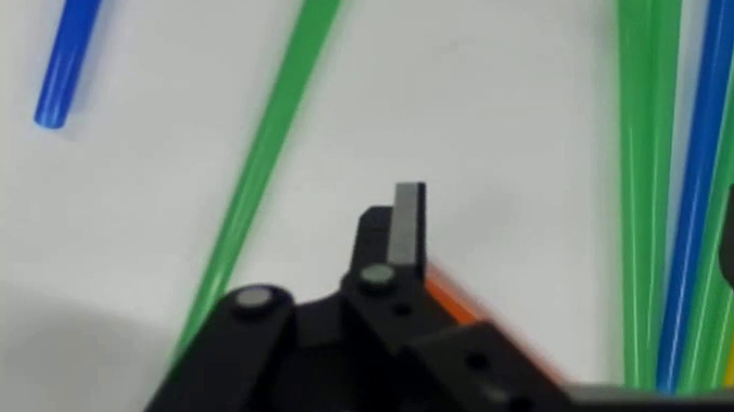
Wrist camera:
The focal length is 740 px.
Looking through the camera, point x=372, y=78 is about 8 in away.
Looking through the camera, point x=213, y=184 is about 9 in away.
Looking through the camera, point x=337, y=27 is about 8 in away.
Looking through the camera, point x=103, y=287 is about 9 in away.
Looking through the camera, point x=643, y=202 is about 9 in away.
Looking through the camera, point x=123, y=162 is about 9 in away.
